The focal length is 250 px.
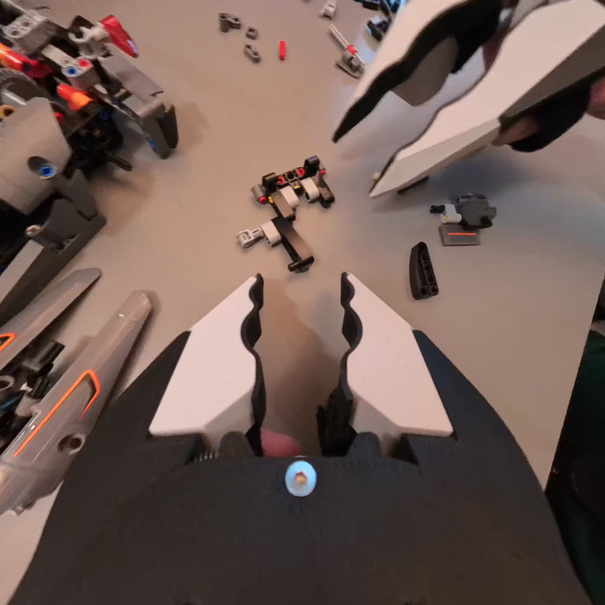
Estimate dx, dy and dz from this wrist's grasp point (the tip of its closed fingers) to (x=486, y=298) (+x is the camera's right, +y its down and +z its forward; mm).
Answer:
(135, 13, 35)

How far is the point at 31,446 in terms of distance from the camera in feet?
0.347

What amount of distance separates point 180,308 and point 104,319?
3.9cm

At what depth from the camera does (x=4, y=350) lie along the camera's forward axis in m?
0.117

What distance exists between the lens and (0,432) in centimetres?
10.8

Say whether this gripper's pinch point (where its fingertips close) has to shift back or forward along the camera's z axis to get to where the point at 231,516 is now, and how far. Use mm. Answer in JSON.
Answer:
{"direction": "back", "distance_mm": 107}

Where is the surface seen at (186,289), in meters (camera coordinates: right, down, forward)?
(-0.069, -0.008, 0.151)

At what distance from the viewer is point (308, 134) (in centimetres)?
19.3

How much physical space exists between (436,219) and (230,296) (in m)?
0.171

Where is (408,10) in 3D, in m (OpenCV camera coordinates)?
(0.053, -0.146, 0.127)

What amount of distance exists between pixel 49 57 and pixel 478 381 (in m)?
0.323

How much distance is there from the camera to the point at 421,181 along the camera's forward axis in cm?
20.2

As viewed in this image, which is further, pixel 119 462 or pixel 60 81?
pixel 60 81

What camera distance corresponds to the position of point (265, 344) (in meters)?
0.152

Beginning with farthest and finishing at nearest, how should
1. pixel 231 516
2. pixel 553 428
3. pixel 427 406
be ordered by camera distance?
pixel 553 428 → pixel 427 406 → pixel 231 516

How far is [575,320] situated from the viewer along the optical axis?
0.197m

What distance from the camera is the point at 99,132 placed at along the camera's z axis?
0.147m

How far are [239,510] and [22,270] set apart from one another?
0.156 metres

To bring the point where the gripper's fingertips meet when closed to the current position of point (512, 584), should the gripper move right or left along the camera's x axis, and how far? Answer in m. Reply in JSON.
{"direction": "right", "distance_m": 0.031}

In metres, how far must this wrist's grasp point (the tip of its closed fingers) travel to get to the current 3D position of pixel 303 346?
0.042

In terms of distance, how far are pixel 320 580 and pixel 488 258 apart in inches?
8.86

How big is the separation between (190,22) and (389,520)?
0.314 m

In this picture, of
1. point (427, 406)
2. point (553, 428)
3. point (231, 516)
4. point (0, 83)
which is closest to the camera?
point (231, 516)

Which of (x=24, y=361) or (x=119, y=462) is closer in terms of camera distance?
(x=119, y=462)

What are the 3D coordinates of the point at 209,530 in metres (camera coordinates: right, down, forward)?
(-0.016, 0.038, 0.043)

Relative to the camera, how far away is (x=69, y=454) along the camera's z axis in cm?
11.4

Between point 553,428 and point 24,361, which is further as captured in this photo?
point 553,428
